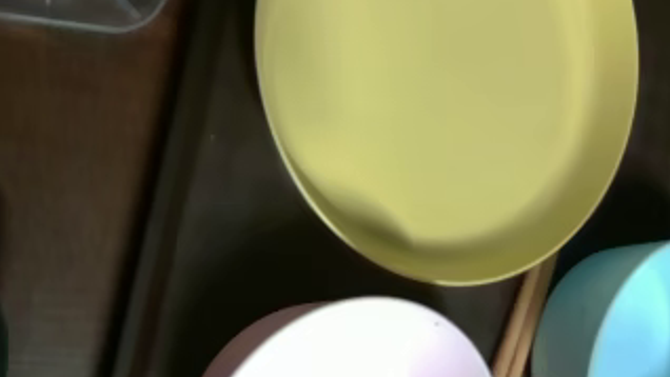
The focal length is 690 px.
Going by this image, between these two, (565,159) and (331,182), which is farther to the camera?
(565,159)

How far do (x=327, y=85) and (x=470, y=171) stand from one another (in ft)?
0.251

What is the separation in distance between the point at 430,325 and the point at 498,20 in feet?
0.450

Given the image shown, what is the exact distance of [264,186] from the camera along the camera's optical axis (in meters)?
0.256

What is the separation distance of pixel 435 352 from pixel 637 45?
17.0cm

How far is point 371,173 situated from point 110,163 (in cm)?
10.1

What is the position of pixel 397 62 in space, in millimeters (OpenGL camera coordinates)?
(25, 51, -277)

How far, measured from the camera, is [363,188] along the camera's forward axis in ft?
0.896

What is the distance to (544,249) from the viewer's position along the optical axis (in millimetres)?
297

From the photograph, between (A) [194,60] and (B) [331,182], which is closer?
(A) [194,60]

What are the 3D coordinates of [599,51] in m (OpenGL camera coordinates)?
(0.121, 0.063, -0.316)

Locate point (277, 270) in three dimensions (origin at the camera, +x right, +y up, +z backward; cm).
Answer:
(-2.2, -3.1, -26.0)

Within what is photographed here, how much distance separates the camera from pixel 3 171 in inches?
8.53

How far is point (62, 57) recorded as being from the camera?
0.222 meters

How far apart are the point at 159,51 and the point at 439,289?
0.152m

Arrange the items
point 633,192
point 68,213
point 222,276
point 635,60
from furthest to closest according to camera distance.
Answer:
point 633,192, point 635,60, point 222,276, point 68,213

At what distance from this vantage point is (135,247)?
237mm

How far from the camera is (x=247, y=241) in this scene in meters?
0.254

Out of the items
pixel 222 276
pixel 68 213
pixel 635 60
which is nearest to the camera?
pixel 68 213

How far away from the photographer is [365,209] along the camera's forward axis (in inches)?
10.78

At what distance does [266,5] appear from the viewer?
0.247 m

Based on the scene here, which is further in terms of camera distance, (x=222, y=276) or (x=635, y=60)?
(x=635, y=60)

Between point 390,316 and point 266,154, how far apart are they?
7.5cm
